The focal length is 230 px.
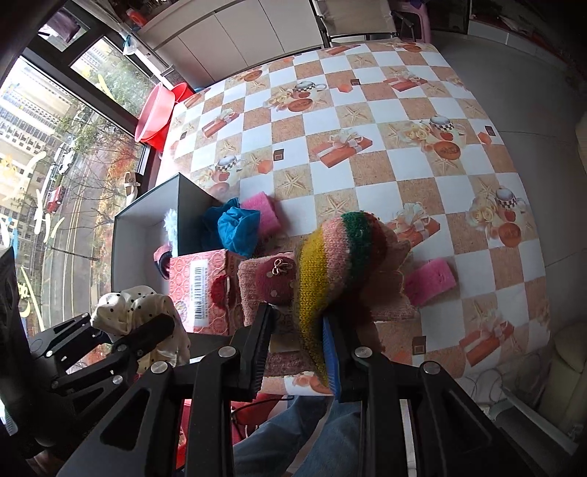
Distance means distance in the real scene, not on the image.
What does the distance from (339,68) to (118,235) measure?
60.3cm

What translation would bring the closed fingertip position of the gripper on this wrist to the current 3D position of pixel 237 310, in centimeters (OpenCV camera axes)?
(-5.4, 1.8, 6.7)

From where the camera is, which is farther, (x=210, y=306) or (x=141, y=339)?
(x=210, y=306)

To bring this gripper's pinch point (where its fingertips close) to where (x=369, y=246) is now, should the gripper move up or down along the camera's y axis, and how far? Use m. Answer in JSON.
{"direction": "up", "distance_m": 0.039}

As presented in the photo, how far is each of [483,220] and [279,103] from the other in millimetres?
447

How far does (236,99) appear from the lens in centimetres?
45.2

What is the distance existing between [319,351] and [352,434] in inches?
14.77

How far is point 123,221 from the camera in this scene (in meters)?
0.375

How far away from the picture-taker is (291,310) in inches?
4.63

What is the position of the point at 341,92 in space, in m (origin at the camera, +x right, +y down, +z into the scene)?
(0.093, -0.325, 0.374)

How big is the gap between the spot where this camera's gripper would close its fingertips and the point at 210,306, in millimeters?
96

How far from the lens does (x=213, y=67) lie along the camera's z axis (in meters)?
1.161

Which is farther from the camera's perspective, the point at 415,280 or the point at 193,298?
the point at 415,280

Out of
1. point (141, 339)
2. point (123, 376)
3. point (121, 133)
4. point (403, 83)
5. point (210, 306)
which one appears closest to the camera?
point (123, 376)

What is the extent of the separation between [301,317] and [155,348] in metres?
0.118

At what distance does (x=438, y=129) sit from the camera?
0.990ft

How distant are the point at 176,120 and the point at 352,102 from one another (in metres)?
0.496

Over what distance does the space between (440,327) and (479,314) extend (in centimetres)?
6.7

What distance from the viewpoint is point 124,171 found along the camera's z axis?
1.100 meters

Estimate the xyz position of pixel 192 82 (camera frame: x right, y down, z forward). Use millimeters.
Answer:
(-793, -1286, 1236)

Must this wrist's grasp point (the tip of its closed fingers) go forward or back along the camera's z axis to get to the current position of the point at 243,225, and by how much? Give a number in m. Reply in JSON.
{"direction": "forward", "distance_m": 0.158}

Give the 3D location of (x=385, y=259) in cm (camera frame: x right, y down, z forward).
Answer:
(5.0, 0.5, 12.0)

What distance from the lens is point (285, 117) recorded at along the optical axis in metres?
0.396

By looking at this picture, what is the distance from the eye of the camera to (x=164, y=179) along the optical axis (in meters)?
0.464

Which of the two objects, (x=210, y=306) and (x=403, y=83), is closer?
(x=210, y=306)

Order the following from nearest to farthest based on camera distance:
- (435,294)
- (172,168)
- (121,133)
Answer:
(435,294) → (172,168) → (121,133)

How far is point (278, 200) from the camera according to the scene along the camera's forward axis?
359 mm
